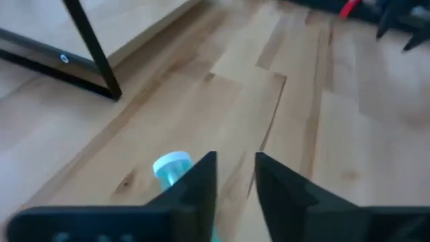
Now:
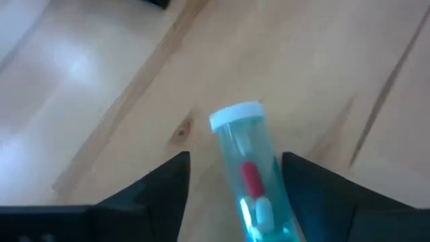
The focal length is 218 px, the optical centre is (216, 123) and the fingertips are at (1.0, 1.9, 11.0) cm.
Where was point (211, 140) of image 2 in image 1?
[151, 185]
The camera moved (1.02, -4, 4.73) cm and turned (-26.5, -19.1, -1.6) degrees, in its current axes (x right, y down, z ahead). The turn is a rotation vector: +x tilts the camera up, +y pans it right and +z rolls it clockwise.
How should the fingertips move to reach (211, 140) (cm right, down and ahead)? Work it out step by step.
Match in image 1: (151, 185)
Lens distortion: small
With the camera's turn undone = (151, 185) rotated by (26.5, 19.1, 1.6) degrees = (227, 80)
Disparity in y = 80 - 140 = -60 px
Pixels from centre = 80 - 123 = -43 px
Depth = (focal length · move down - pixels from centre · move ahead) / disparity = (218 · (-4) - (-43) · 4.73) / (-60) = (-872 - (-203.39)) / (-60) = -668.61 / (-60) = 11.1 cm
Right of the camera = (x - centre x) · depth / focal length = (211 - 216) · 11.1 / 218 = -0.3 cm
Down from the camera = (y - centre y) · depth / focal length = (140 - 123) · 11.1 / 218 = 0.9 cm
From the fingertips = (right, down, depth) - fingertips = (-0.3, 0.9, 11.1) - (1.0, 1.9, 11.0) = (-1.3, -1.0, 0.1) cm
Between the fingers? maybe
